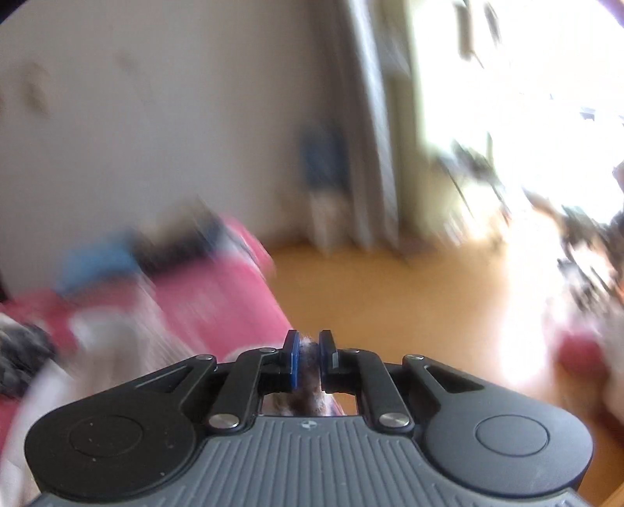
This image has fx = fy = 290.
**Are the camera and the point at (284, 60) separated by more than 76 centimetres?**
yes

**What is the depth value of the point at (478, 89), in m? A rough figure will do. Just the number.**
1.42

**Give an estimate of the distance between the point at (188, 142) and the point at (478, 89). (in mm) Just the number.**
1829

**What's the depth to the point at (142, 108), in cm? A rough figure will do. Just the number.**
122

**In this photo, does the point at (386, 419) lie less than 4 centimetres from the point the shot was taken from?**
no

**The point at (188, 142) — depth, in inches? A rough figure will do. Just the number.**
55

